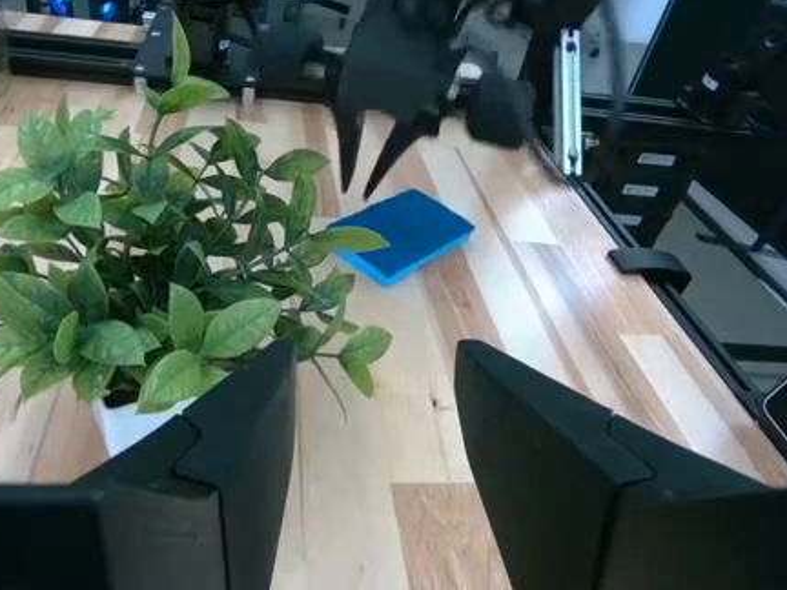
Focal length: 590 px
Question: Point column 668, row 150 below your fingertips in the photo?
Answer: no

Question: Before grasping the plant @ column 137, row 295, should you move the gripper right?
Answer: no

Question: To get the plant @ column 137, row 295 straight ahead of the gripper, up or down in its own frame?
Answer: down

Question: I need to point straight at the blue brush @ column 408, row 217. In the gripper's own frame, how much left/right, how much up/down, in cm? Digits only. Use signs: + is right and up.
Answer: +5.1, -6.2

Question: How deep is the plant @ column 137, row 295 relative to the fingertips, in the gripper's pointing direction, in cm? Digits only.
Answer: 8.9

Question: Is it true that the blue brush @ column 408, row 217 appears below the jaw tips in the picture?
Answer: no

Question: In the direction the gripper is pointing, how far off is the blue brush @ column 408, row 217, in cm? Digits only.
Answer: 33.8

